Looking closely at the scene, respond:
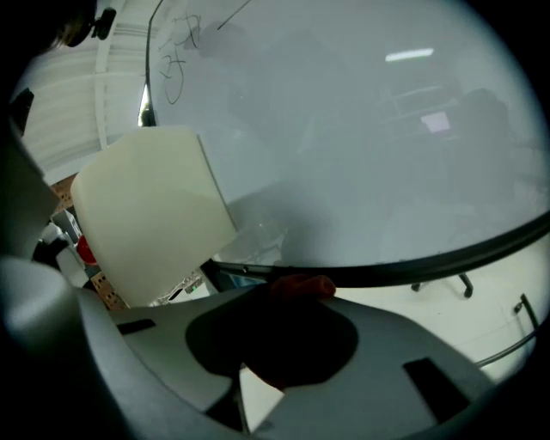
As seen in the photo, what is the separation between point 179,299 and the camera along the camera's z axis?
1.339m

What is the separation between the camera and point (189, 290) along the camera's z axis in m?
1.738
